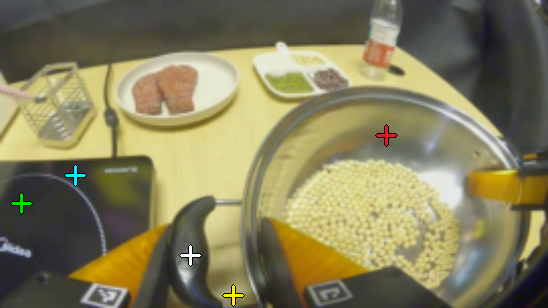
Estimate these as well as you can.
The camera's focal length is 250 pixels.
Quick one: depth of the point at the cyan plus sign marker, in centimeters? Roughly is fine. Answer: 19 centimeters
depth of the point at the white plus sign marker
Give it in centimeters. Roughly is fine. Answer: 11 centimeters
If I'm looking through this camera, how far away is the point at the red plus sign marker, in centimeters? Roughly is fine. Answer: 26 centimeters
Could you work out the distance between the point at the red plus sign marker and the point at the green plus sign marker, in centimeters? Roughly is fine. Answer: 40 centimeters
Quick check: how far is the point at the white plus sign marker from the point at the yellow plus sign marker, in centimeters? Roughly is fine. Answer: 12 centimeters
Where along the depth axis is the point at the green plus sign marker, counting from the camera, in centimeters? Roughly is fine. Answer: 15 centimeters
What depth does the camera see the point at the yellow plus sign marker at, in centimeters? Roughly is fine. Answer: 19 centimeters
